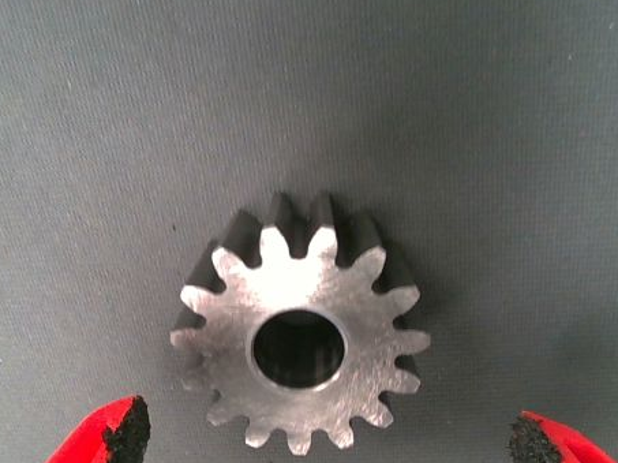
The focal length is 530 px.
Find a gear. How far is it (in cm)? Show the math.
Location: (292, 379)
Endpoints: (212, 389), (397, 263)
Apparent size = √((397 - 212)² + (389 - 263)²) = 224 px
Actual size ≈ 3.9 cm
Distance = focal length · actual size / apparent size = 530 · 3.9 / 224 = 9.2 cm
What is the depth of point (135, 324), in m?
0.11
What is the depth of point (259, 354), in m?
0.09
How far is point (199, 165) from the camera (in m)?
0.10
